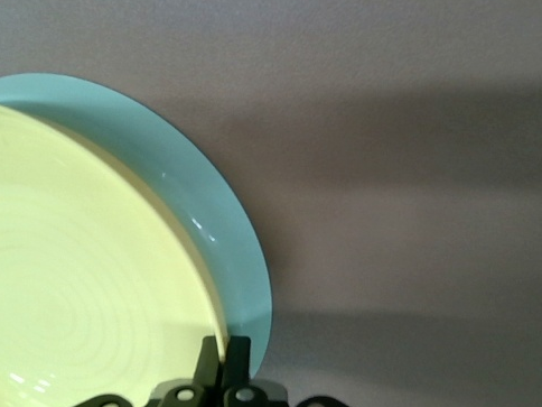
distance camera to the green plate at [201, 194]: 16.4 centimeters
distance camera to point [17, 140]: 15.3 centimeters
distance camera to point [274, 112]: 14.9 centimeters
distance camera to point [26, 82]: 16.6 centimeters
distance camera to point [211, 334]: 16.1 centimeters
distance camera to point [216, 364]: 13.9 centimeters
